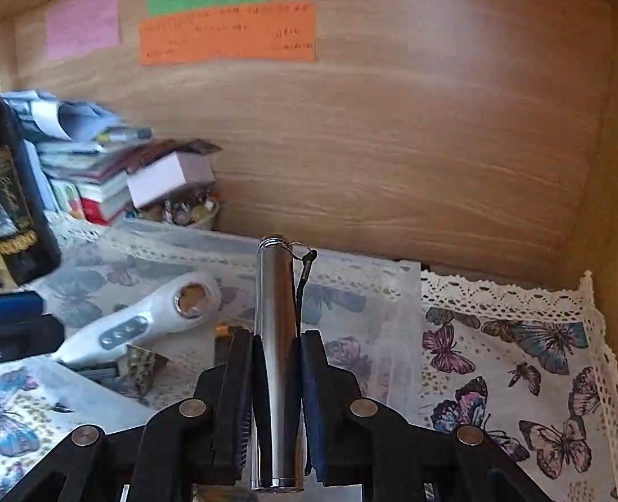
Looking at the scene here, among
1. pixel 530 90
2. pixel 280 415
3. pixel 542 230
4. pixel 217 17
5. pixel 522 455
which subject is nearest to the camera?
pixel 280 415

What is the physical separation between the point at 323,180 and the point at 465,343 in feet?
0.717

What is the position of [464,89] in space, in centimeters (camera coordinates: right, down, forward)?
(15.3, -15.4, 28.6)

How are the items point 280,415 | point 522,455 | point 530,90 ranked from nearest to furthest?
1. point 280,415
2. point 522,455
3. point 530,90

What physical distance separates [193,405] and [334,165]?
31.6 cm

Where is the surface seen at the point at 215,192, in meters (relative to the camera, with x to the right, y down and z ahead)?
(-0.103, -0.065, 0.374)

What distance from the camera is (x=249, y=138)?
0.362 meters

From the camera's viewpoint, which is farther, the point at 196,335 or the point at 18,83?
the point at 18,83

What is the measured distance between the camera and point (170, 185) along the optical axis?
1.066 feet

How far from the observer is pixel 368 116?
1.064 ft

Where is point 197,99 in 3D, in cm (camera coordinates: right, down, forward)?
(-12.1, -17.1, 34.8)

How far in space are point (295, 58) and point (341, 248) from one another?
0.217 m

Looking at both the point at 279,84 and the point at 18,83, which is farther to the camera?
the point at 18,83

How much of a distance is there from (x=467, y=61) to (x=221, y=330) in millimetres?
327

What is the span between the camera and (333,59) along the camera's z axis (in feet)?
0.984

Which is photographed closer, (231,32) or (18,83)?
(231,32)

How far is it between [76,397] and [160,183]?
221 mm

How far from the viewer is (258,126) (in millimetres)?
353

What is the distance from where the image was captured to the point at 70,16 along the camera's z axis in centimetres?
29.7

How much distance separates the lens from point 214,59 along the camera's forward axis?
1.048 feet

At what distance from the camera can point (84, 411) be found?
188 mm

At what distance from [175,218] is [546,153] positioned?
395 mm

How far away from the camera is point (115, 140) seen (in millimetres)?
324
